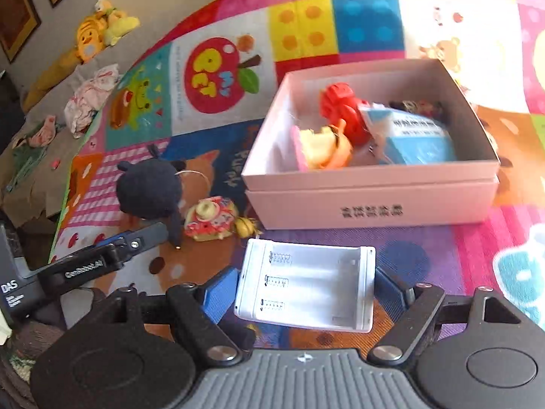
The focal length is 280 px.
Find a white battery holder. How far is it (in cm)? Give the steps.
Position in the image: (307, 285)
Endpoints: (302, 328), (308, 244)
Span in pixels = √((308 - 302)² + (328 - 244)²) = 84 px
True span ≈ 3.9 cm
Distance from the camera = focal length · true span / span in pixels = 280 · 3.9 / 84 = 13.0 cm
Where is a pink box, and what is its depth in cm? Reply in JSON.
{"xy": [376, 202], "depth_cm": 21.4}
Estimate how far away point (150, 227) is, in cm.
21.7
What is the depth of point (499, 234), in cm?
19.6
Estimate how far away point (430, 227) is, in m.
0.221
